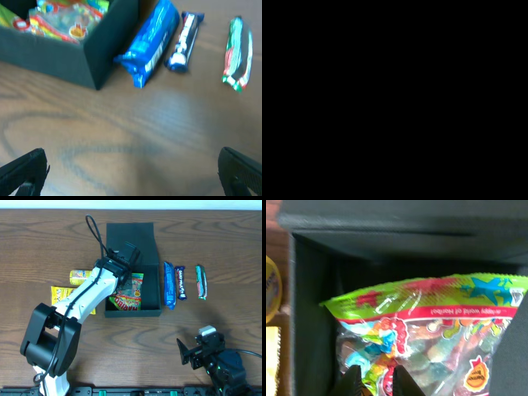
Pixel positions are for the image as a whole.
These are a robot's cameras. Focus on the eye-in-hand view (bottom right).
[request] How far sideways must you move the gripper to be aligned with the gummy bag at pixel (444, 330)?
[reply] 4.8 centimetres to the right.
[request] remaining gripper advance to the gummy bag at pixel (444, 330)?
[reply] 4.0 centimetres.
